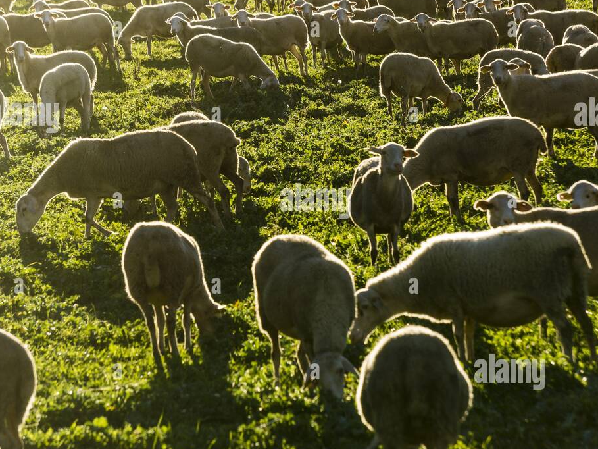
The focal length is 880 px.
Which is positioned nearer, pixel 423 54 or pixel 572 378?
pixel 572 378

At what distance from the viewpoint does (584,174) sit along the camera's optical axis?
1516 cm

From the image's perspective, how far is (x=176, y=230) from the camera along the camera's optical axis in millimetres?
10686

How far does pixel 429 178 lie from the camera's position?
1431 cm

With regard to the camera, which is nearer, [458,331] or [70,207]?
[458,331]

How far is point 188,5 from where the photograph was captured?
29888 millimetres

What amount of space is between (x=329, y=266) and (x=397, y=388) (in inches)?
105

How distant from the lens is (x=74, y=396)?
929 cm

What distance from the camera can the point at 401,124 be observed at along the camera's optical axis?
19011 millimetres

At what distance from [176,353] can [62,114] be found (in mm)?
11906

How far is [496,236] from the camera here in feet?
29.2

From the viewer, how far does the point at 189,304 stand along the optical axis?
424 inches

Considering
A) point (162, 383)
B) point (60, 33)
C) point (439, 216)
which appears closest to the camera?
point (162, 383)

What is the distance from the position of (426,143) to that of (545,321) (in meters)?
4.93

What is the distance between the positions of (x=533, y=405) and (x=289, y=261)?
9.73ft

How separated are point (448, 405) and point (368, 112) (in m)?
14.5

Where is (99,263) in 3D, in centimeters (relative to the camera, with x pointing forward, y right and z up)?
(1338, -301, -58)

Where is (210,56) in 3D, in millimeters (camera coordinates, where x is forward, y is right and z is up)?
(22191, -2223, 4211)

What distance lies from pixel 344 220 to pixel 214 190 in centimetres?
282

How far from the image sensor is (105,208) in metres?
16.0

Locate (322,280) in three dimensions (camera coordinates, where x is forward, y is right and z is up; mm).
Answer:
(9032, 236, -576)

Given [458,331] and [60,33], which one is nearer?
[458,331]

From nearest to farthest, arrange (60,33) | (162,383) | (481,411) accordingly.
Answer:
(481,411)
(162,383)
(60,33)
